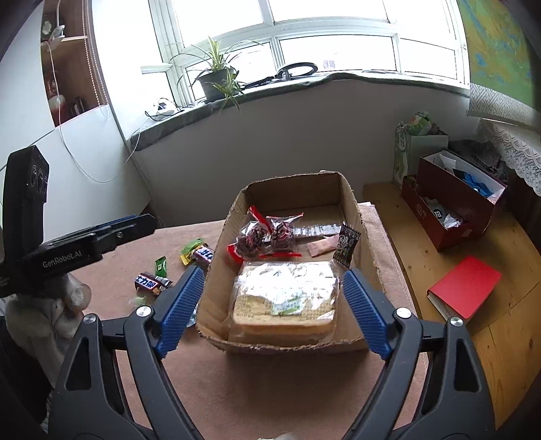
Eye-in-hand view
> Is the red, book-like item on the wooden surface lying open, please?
No, it is closed.
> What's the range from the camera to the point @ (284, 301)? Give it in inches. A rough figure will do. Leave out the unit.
8
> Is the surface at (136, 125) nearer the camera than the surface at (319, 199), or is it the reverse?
surface at (319, 199)
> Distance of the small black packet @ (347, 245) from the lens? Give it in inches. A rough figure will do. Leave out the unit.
9
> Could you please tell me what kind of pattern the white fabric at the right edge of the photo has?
It has an openwork, lace-like pattern.
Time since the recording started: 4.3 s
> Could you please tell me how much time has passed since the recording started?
4.3 s have passed since the recording started.
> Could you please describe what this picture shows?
A gripper is held over a pinkish table with an open cardboard box of wrapped items and a few small objects beside it, in a room with a large window and a potted plant.
